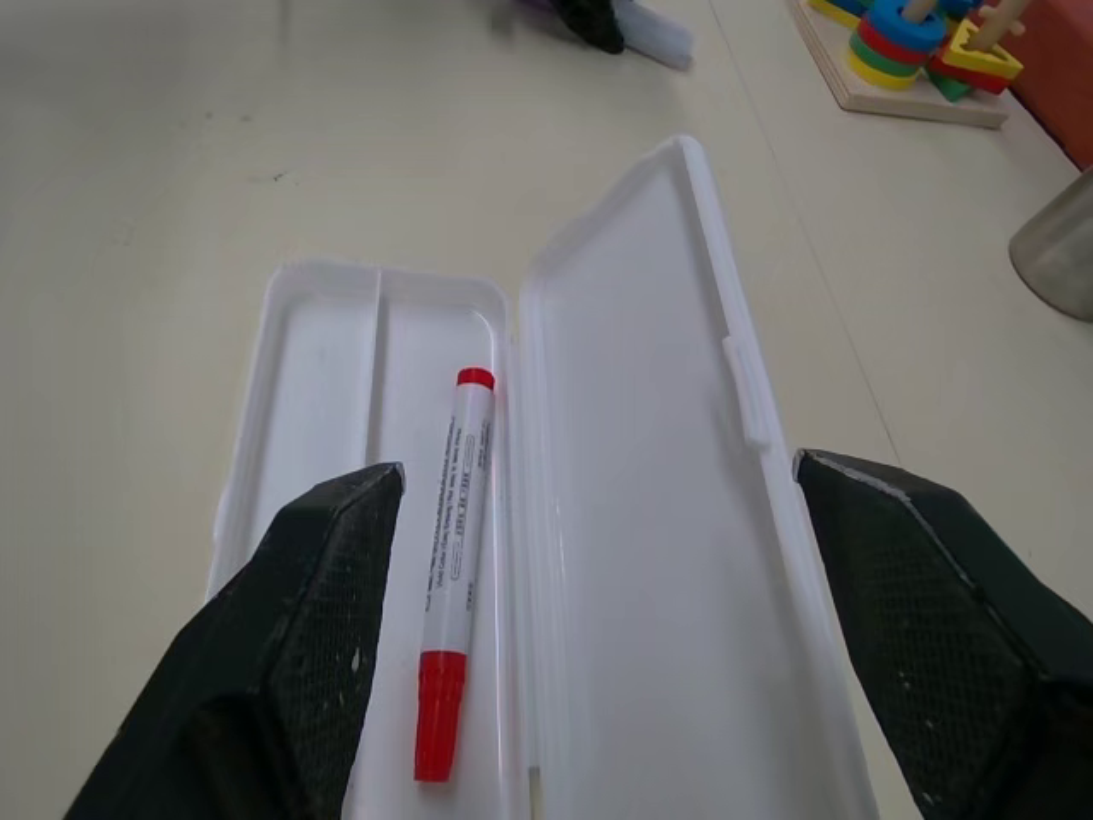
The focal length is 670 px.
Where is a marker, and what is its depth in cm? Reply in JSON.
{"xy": [450, 598], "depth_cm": 19.7}
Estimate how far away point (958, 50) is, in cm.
43.0
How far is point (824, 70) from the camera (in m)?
0.44
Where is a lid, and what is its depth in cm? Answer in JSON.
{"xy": [685, 673], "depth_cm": 14.8}
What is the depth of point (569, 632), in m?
0.20
